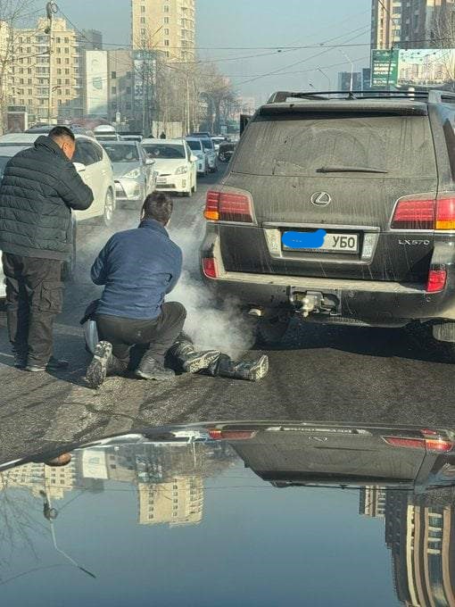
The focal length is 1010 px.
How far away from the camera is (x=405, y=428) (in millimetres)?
3441

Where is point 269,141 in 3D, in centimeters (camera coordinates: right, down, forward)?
(31, -118, 738)

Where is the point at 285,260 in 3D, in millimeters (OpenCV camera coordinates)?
(412, -305, 7156)

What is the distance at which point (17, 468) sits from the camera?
2.97 meters

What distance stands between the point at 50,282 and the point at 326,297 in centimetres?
210

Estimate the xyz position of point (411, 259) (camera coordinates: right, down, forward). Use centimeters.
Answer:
(124, -30, 682)

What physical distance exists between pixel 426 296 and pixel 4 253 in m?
3.16

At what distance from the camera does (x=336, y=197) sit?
6941mm

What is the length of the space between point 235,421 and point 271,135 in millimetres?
4128

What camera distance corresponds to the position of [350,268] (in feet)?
22.9

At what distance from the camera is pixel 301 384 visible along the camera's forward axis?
725cm

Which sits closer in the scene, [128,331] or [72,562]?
[72,562]

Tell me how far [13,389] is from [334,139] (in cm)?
288

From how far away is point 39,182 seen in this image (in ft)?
24.7

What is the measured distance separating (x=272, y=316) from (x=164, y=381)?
0.94 metres

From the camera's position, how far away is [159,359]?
732cm

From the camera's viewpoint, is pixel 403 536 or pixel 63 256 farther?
pixel 63 256

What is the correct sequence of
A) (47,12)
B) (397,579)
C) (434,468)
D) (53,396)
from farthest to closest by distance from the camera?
(47,12) > (53,396) > (434,468) > (397,579)

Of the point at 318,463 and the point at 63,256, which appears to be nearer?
the point at 318,463

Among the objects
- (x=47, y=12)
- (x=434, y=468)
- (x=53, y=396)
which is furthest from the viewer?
(x=47, y=12)

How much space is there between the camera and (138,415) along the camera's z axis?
6.48 m

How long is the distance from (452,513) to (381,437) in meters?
0.84

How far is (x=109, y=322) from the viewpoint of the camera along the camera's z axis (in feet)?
23.1
